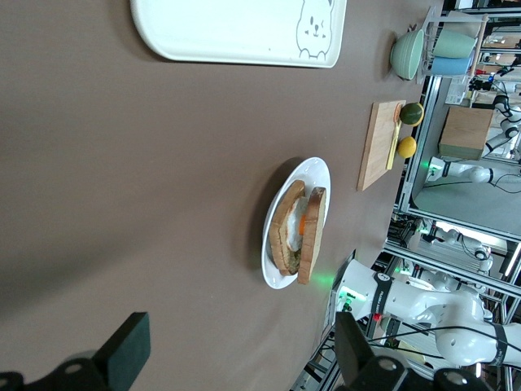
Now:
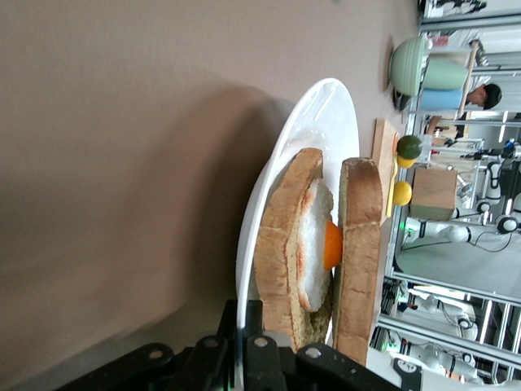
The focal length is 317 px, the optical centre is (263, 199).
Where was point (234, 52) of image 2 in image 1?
[262, 139]
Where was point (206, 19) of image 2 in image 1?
[252, 136]
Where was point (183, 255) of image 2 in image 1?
[244, 217]
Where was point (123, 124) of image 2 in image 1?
[228, 183]
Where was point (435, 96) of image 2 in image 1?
[444, 63]
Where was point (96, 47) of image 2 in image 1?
[223, 166]
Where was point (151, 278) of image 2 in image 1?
[234, 226]
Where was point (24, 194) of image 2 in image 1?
[209, 209]
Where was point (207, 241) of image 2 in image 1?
[252, 211]
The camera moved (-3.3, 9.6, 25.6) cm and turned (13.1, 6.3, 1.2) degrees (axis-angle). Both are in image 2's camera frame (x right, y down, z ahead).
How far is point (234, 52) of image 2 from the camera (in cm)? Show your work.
Same point in image 1: (262, 139)
Lens distortion: small
With the camera's turn undone = (262, 139) rotated by (-13.1, -6.3, -1.2) degrees = (227, 213)
Parallax in y = 213 - 52 = 161 px
Pixels from centre = 213 - 199 = 14 px
Depth = (focal length · move down - pixels from centre · move ahead) / parallax = (317 · 9.6 - 14 · 25.6) / 161 = (3043.2 - 358.4) / 161 = 2684.8 / 161 = 16.7 cm
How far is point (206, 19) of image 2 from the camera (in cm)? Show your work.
Same point in image 1: (252, 136)
Lens distortion: small
With the camera's turn undone = (252, 136) rotated by (-13.1, -6.3, -1.2) degrees = (217, 210)
Parallax in y = 210 - 19 = 191 px
Pixels from centre = 210 - 199 = 11 px
Depth = (focal length · move down - pixels from centre · move ahead) / parallax = (317 · 9.6 - 11 · 25.6) / 191 = (3043.2 - 281.6) / 191 = 2761.6 / 191 = 14.5 cm
